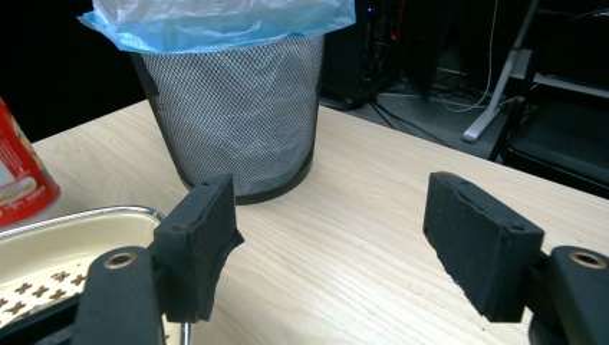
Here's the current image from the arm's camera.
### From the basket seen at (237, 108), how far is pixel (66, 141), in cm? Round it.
About 37cm

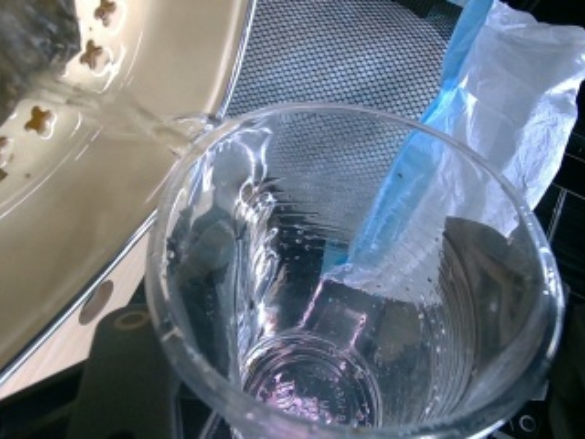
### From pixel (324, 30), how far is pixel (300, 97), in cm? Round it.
About 4cm

